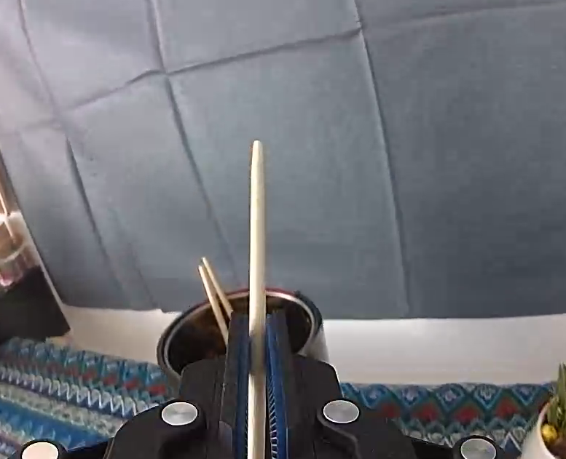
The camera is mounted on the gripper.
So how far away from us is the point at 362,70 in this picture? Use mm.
Somewhere near 373 millimetres.

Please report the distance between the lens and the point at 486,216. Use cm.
39.2 centimetres from the camera.

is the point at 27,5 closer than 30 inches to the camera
yes

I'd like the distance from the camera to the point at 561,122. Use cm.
It's roughly 32.8 centimetres from the lens.

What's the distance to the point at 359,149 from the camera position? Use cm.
The point at 359,149 sits about 40.8 centimetres away.

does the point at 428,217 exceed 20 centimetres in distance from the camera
yes

